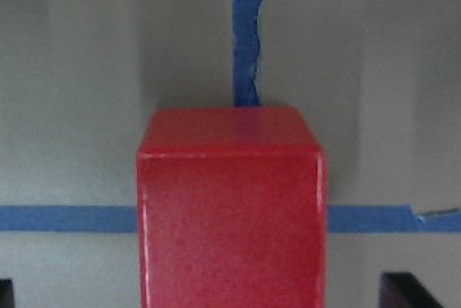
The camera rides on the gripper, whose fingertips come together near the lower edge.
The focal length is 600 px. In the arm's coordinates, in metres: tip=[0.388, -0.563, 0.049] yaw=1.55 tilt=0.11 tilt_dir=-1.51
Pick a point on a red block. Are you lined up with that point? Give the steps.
Red block: at (230, 179)
Going straight down, the gripper lands at: (194, 293)
Gap right in the picture ~ 0.010 m
Gap up in the picture ~ 0.031 m
Picture right, in the arm's axes = (cos(yaw), sin(yaw)) = (cos(1.55), sin(1.55)) = (0.021, 1.000)
Picture up, in the arm's axes = (-sin(yaw), cos(yaw)) = (-1.000, 0.021)
Move = gap right * picture right + gap up * picture up = 0.010 * (0.021, 1.000) + 0.031 * (-1.000, 0.021) = (-0.031, 0.011) m
Target = tip + move = (0.388, -0.563) + (-0.031, 0.011) = (0.357, -0.552) m
Distance to move = sqrt((-0.031)**2 + 0.011**2) = 0.033 m
Lined up (within 0.02 m)? 0.033 >= 0.02, so no
